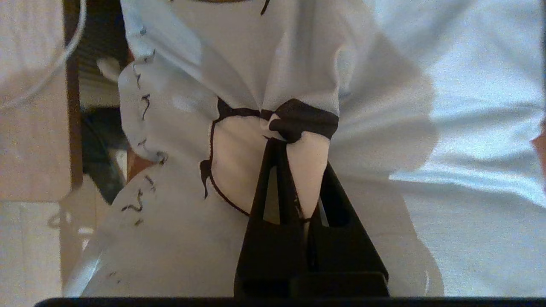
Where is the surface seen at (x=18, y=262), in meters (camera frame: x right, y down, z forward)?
(-0.701, 0.300, 0.750)

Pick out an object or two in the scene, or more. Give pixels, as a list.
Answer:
- penguin pillow [179,128]

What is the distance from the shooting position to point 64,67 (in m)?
0.27

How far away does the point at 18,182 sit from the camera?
27.5 centimetres

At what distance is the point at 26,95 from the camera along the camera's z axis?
26.5 cm

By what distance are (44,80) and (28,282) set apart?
0.81m

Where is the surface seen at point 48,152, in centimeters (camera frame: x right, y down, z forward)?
(-22.7, -0.1, 27.4)

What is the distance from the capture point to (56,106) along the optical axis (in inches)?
10.60

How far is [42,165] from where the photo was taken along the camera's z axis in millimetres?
275

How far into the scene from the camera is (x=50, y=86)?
10.46 inches

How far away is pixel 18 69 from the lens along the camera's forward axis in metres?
0.26

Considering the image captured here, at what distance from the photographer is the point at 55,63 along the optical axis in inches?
10.35
